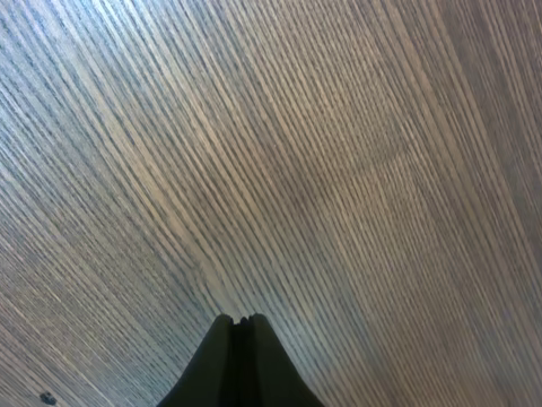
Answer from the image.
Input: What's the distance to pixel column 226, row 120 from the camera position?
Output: 13.0 centimeters
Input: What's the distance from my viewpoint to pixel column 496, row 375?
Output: 19.7 centimeters
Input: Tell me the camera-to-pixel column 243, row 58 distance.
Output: 12.7 centimeters
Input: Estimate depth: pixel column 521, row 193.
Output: 17.1 centimeters
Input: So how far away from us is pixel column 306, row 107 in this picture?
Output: 13.7 centimeters
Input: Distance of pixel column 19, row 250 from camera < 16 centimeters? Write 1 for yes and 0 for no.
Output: 1
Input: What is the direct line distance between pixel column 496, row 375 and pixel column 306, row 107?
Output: 17.3 centimeters
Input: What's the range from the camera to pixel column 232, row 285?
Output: 14.7 centimeters
